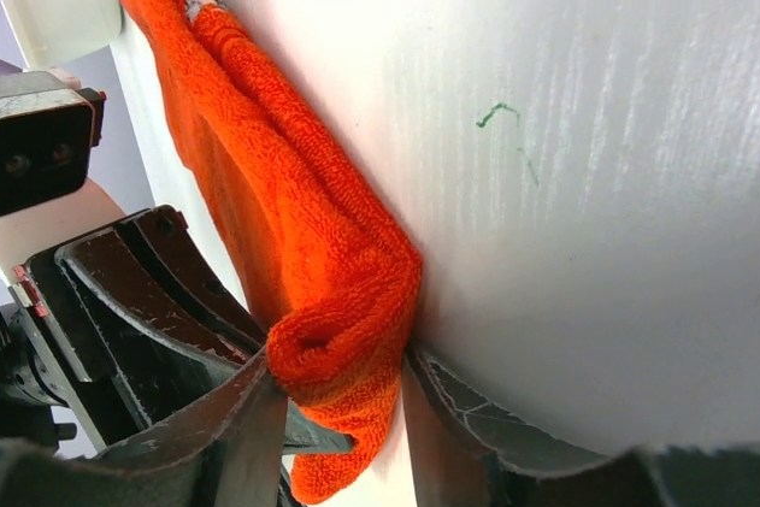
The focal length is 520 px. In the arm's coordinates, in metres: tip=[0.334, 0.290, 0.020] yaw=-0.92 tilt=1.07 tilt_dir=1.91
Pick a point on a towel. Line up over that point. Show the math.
Towel: pixel (325, 258)
Spot straight below the gripper: (397, 329)
Gap right in the picture: about -0.011 m
Gap up in the picture: about 0.025 m
Picture right, in the arm's axes = (cos(yaw), sin(yaw)) = (cos(-0.92), sin(-0.92)) = (0.606, -0.796)
Picture up, in the arm's axes = (-sin(yaw), cos(yaw)) = (0.796, 0.606)
Move = gap right * picture right + gap up * picture up = -0.011 * (0.606, -0.796) + 0.025 * (0.796, 0.606) = (0.013, 0.024) m
Target = tip + move = (0.334, 0.290) + (0.013, 0.024) = (0.347, 0.314) m
Distance to move = sqrt(0.013^2 + 0.024^2) = 0.027 m
Lined up to begin with (within 0.02 m)? 0.027 >= 0.02, so no
